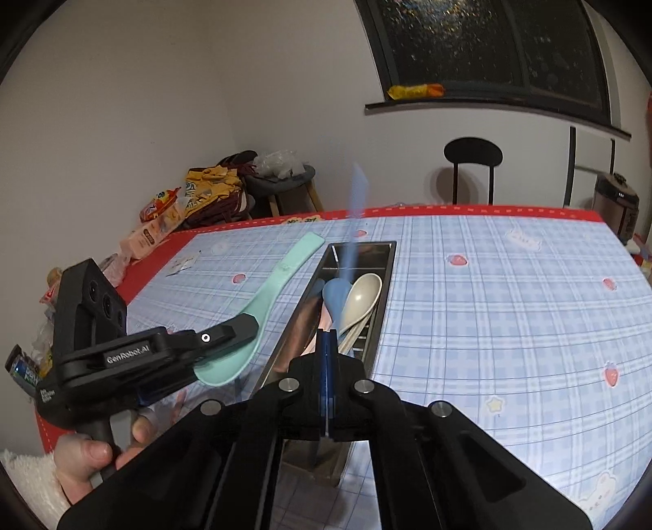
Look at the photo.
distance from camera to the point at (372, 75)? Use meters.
roughly 0.846 meters
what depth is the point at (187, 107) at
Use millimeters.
roughly 897 millimeters
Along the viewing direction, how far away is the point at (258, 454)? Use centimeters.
roughly 5.0 centimeters
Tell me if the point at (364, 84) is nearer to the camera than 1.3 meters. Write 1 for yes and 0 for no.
1
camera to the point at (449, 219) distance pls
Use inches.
roughly 15.9 inches
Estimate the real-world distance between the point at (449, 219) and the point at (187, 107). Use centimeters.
roughly 124.2 centimeters
